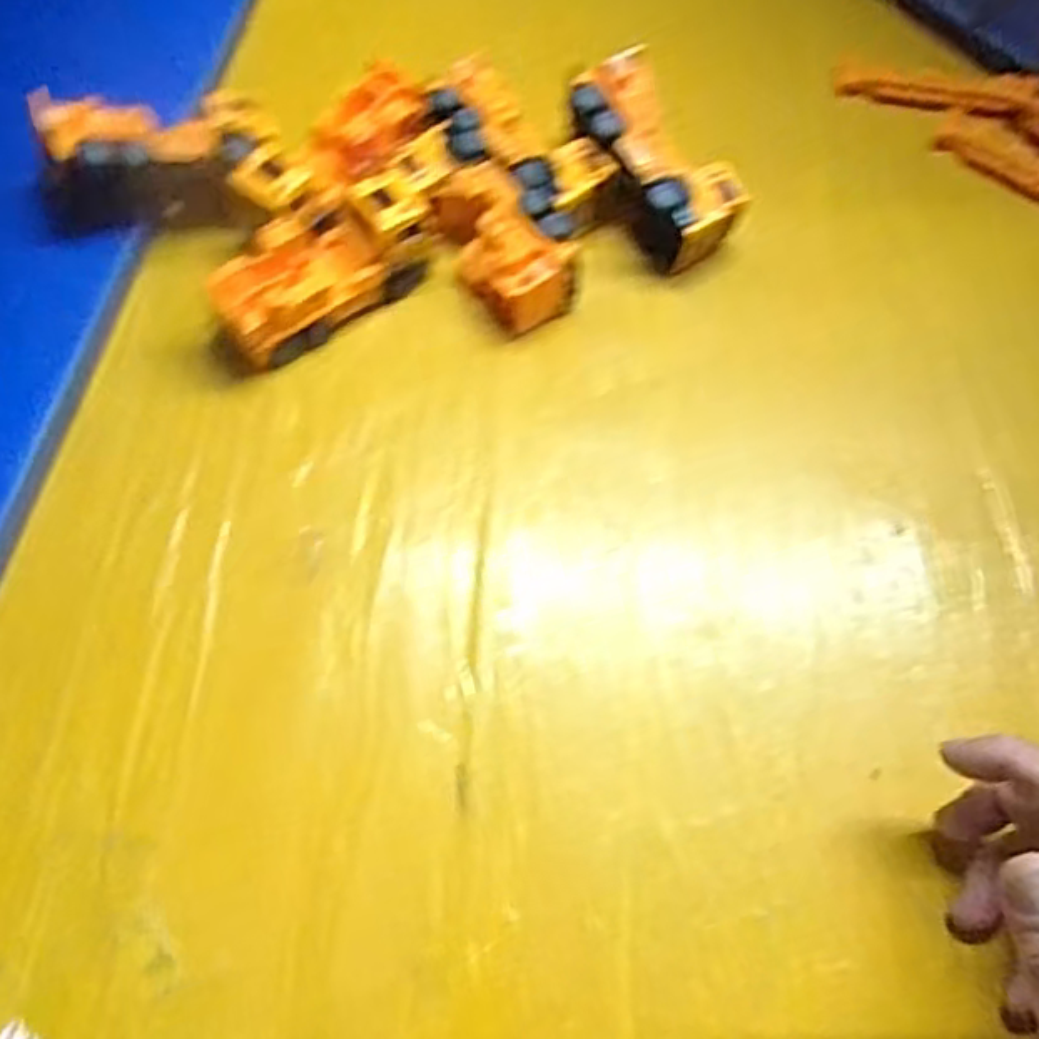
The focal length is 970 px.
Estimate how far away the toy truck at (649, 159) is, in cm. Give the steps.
Edges: (598, 63), (711, 255)
Actual size: about 10.7 cm
Size in pixels = sqrt((711 - 598)^2 + (255 - 63)^2) = 223 px
Distance = focal length * actual size / size in pixels = 970 * 10.7 / 223 = 46.5 cm
